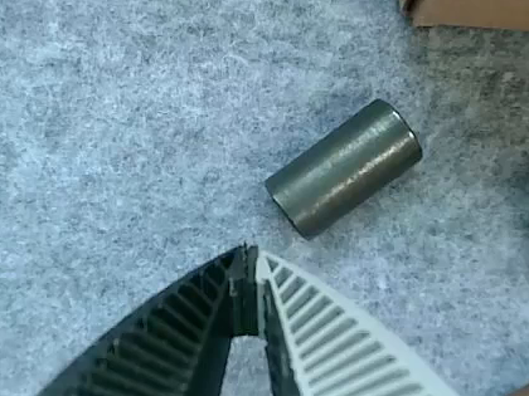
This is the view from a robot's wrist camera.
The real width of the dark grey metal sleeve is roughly 1.7 centimetres.
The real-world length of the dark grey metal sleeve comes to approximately 3.3 centimetres.
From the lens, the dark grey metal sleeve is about 12.4 centimetres away.
